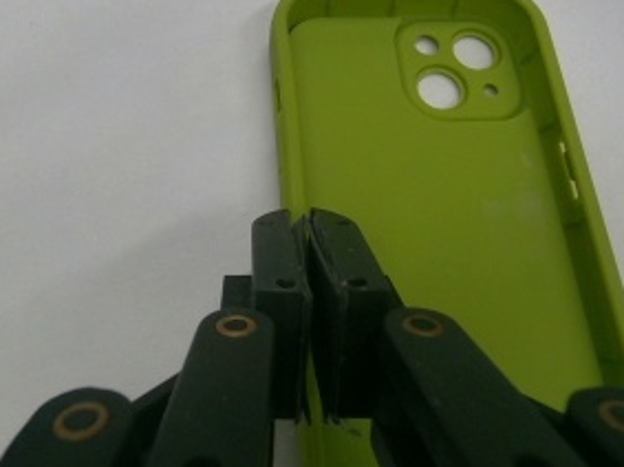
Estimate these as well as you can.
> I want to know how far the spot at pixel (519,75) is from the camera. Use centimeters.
About 13.6 cm.
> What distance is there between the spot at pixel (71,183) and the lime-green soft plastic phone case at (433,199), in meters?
About 0.089 m.
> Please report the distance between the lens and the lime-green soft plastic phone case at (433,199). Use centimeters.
About 11.6 cm.
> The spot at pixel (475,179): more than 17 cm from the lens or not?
Nope.
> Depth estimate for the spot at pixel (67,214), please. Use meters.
About 0.113 m.
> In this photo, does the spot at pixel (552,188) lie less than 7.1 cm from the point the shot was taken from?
Nope.
